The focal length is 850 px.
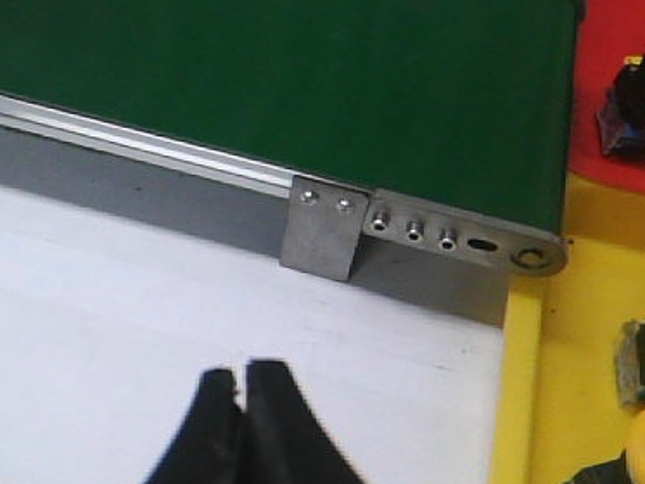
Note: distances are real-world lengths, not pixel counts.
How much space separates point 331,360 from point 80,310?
0.116 m

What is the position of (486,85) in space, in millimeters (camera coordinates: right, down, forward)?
(73, -71, 390)

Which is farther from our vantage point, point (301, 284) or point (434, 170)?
point (301, 284)

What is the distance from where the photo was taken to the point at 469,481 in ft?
1.188

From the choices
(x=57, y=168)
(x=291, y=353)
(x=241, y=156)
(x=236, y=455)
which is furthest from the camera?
(x=57, y=168)

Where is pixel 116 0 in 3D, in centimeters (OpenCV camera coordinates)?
(-9.8, -11.5, 39.5)

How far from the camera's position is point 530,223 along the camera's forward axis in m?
0.349

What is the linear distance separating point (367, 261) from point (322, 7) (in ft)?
0.408

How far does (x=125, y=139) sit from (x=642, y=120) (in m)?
0.256

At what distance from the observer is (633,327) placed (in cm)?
38.4

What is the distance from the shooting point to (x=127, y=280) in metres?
0.393

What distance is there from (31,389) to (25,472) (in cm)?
3.6

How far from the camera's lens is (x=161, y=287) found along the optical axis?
394 mm

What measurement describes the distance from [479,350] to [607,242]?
0.300ft

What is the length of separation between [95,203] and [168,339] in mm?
85

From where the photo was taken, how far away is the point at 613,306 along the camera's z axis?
416mm

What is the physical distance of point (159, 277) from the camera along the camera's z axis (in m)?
0.396

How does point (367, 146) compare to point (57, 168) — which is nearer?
point (367, 146)

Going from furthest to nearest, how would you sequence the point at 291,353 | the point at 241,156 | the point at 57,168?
the point at 57,168 > the point at 291,353 > the point at 241,156

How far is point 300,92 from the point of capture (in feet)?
1.233

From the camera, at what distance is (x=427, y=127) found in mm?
373

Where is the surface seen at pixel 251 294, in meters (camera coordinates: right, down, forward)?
(-0.033, 0.025, 0.397)

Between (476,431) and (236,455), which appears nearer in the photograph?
(236,455)
